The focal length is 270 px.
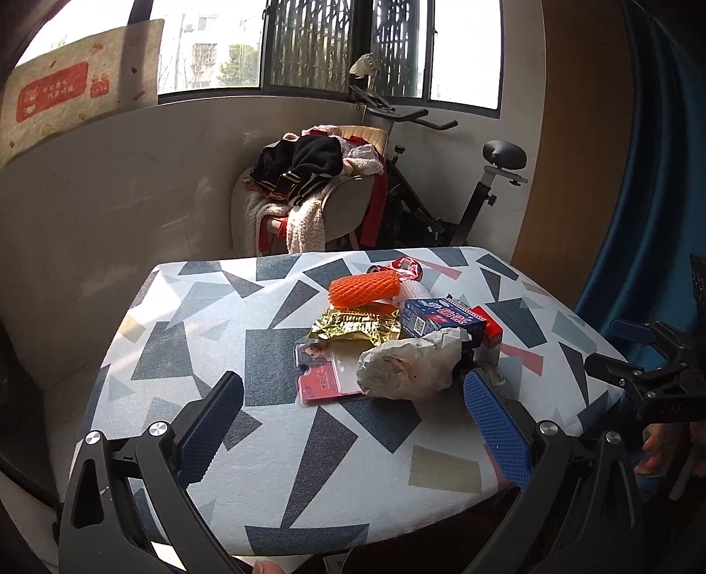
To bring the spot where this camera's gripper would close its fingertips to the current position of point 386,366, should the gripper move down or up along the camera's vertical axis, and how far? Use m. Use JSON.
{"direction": "down", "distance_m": 0.041}

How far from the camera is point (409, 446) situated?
0.269 meters

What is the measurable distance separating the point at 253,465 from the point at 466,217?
1225 millimetres

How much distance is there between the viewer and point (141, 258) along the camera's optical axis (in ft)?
3.057

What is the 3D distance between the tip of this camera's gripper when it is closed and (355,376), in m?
0.228

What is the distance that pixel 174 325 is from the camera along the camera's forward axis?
1.323ft

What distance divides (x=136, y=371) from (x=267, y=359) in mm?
219

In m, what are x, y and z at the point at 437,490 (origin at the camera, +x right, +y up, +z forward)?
(0.092, -0.208, 0.222)

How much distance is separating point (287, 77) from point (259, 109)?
40.1cm

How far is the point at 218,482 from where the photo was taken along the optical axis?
0.211 metres

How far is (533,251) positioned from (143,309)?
1053 mm

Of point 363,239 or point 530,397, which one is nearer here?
point 530,397

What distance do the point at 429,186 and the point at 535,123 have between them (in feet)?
2.423

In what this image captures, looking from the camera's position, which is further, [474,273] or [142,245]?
[142,245]

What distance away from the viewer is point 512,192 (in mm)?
1139

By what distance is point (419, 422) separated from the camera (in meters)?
0.296

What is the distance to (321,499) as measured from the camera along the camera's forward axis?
0.700 ft

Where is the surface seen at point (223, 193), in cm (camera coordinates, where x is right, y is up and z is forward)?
(-60.7, 47.6, 112.3)

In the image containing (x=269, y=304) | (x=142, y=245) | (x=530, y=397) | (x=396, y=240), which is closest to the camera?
(x=530, y=397)

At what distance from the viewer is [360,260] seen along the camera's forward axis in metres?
0.641

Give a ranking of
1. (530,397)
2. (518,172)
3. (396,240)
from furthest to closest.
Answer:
(396,240) → (518,172) → (530,397)

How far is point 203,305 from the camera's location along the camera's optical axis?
45.8cm

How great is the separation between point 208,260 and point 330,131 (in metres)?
0.840

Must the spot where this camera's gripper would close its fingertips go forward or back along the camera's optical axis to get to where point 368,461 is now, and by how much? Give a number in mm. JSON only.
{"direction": "forward", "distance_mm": 123}

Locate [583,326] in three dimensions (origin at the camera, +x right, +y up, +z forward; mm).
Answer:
(534, -76, 451)

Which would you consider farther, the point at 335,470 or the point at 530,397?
the point at 530,397

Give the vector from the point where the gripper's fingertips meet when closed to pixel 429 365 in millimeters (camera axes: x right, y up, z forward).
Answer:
(82, -40, 136)
